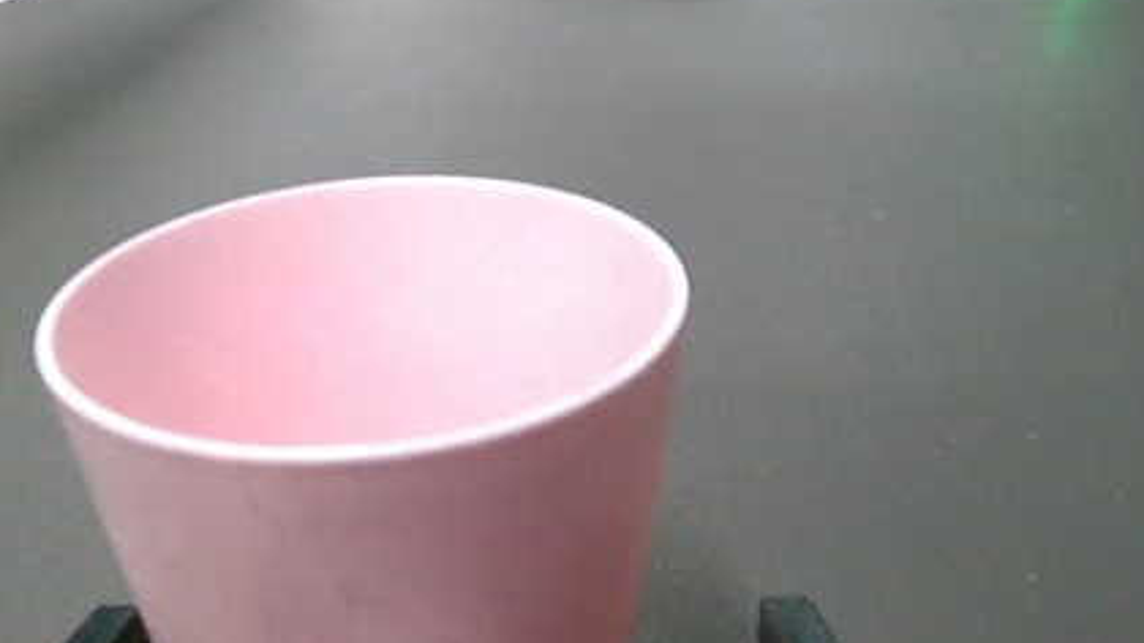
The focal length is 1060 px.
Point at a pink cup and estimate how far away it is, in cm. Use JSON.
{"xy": [366, 407], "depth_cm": 16.0}
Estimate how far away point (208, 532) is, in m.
0.10
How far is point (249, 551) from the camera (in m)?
0.10
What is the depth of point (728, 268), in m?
0.33
